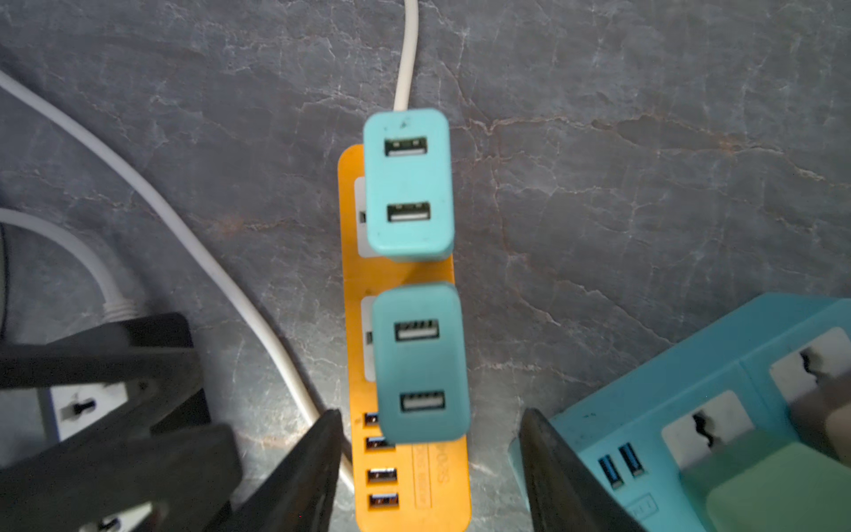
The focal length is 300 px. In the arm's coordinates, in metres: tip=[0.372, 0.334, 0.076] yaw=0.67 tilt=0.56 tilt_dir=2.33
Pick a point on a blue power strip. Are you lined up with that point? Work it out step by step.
Blue power strip: at (613, 425)
Spot straight below the gripper: (425, 427)
Offset right in the picture: about 0.076 m
Offset up in the picture: about -0.014 m
Picture right, in the arm's axes = (cos(yaw), sin(yaw)) = (cos(0.67), sin(0.67)) = (0.784, 0.621)
Picture up, in the arm's axes = (-sin(yaw), cos(yaw)) = (-0.621, 0.784)
Move = offset right * picture right + offset up * picture up = 0.076 * (0.784, 0.621) + (-0.014) * (-0.621, 0.784) = (0.068, 0.036) m
Target = tip + move = (0.372, 0.334) + (0.068, 0.036) = (0.440, 0.370) m
Length of the move = sqrt(0.068^2 + 0.036^2) = 0.077 m
Lined up (within 0.02 m)? 0.077 >= 0.02, so no
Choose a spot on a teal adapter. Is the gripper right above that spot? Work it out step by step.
Teal adapter: at (418, 327)
Spot straight below the gripper: (425, 427)
Offset right in the picture: about -0.001 m
Offset up in the picture: about 0.030 m
Picture right, in the arm's axes = (cos(yaw), sin(yaw)) = (cos(0.67), sin(0.67)) = (0.784, 0.621)
Picture up, in the arm's axes = (-sin(yaw), cos(yaw)) = (-0.621, 0.784)
Move = offset right * picture right + offset up * picture up = -0.001 * (0.784, 0.621) + 0.030 * (-0.621, 0.784) = (-0.019, 0.023) m
Target = tip + move = (0.372, 0.334) + (-0.019, 0.023) = (0.353, 0.357) m
Length of the move = sqrt((-0.019)^2 + 0.023^2) = 0.030 m
Lined up (within 0.02 m)? 0.030 >= 0.02, so no
